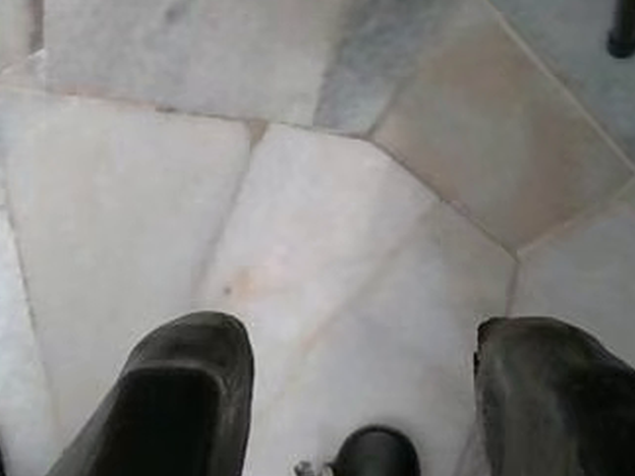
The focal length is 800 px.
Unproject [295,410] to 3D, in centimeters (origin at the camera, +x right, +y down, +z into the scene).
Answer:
(-1.8, 14.0, 63.5)

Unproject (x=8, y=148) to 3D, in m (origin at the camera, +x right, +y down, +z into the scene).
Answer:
(-0.264, -0.075, 0.681)

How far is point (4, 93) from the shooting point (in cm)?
68.7

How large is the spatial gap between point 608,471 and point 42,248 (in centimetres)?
65.6

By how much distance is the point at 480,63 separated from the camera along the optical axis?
0.66 metres

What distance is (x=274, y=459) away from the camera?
0.63 m

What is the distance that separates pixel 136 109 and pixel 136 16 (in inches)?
3.17

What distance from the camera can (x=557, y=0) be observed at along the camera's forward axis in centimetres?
65.7

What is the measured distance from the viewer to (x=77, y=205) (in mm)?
670

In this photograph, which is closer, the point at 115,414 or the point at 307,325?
the point at 115,414

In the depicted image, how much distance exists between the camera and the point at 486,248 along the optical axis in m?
0.64

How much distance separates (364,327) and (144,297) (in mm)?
184

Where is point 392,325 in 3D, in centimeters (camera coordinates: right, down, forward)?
(6.0, 7.2, 63.7)

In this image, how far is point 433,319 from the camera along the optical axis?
24.97 inches

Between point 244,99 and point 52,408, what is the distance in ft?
0.99

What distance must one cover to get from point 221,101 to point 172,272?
149 mm

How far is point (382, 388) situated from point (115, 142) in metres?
0.30

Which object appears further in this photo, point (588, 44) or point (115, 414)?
point (588, 44)

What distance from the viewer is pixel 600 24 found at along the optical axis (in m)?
0.65

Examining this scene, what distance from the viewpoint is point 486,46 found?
657mm
